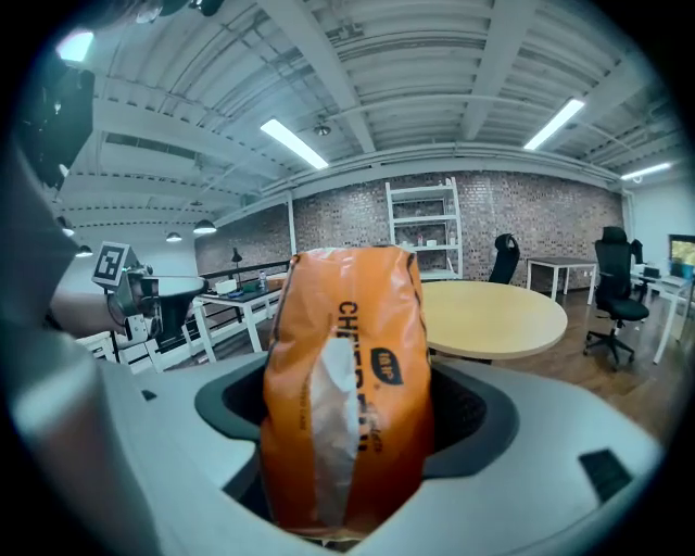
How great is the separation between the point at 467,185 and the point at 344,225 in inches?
94.78

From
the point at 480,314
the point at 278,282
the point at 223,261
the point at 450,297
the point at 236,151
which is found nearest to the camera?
the point at 480,314

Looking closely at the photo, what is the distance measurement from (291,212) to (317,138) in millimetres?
1608

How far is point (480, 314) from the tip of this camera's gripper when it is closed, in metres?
0.747

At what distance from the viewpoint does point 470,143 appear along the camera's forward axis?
1727 mm

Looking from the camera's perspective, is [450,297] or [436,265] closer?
[450,297]

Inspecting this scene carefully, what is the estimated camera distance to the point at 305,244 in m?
3.502

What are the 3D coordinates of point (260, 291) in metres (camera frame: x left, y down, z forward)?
(0.864, 0.170, 1.484)

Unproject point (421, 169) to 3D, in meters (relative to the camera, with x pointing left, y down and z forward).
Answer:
(-1.316, -1.872, 2.505)

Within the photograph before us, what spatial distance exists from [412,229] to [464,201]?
107.6 centimetres

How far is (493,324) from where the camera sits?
475 millimetres

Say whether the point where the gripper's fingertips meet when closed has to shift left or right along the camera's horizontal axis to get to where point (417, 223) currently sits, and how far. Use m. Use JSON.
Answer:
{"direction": "right", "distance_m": 1.215}

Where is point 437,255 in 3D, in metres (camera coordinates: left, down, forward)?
(-1.563, -0.327, 2.677)

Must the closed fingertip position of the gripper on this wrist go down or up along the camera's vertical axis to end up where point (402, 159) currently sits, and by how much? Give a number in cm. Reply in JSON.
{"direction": "up", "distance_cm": 200.5}

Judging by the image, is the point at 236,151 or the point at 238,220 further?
the point at 238,220

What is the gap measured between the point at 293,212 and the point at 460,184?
11.249 ft

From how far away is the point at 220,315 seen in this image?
212.0 cm

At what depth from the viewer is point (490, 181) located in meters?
2.130

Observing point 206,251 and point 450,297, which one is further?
point 206,251

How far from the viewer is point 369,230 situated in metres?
3.020

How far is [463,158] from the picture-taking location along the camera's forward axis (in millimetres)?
2201

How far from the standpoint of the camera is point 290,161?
2.801 metres

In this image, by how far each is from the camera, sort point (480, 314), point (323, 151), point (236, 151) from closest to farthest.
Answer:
point (480, 314), point (236, 151), point (323, 151)

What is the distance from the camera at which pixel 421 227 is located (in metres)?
2.694

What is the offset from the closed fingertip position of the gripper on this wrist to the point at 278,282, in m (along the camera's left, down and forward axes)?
(0.772, 0.043, 1.635)

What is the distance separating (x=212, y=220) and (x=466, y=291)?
674.5cm

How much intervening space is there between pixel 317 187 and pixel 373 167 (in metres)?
1.206
